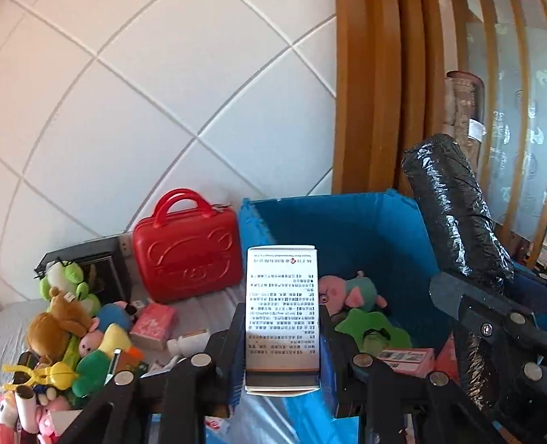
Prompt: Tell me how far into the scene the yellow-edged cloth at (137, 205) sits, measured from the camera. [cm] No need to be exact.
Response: I can't find the yellow-edged cloth in this picture.

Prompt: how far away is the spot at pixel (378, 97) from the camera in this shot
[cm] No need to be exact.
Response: 71 cm.

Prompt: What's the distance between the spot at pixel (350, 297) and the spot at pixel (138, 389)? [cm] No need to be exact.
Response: 61 cm.

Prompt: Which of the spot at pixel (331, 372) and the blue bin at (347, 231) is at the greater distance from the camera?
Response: The blue bin at (347, 231).

